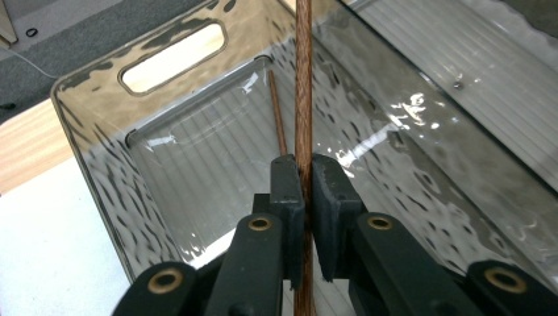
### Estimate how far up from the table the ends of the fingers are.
4.1 inches

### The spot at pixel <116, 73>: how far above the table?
2.3 inches

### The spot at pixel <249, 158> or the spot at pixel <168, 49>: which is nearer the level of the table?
The spot at pixel <249, 158>

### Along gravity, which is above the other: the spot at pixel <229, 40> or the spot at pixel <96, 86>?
The spot at pixel <96, 86>

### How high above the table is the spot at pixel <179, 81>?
0.8 inches

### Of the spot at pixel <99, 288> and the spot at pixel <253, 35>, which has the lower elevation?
The spot at pixel <99, 288>

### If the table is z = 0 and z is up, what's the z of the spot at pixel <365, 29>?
2.9 inches

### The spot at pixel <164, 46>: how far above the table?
2.3 inches

